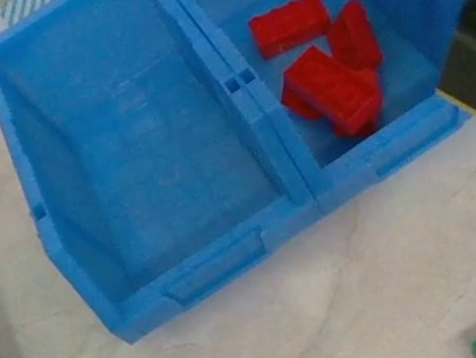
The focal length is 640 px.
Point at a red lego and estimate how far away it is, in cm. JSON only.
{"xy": [295, 23], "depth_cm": 52.3}
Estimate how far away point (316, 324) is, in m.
0.408
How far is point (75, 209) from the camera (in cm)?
44.0
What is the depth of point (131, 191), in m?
0.507
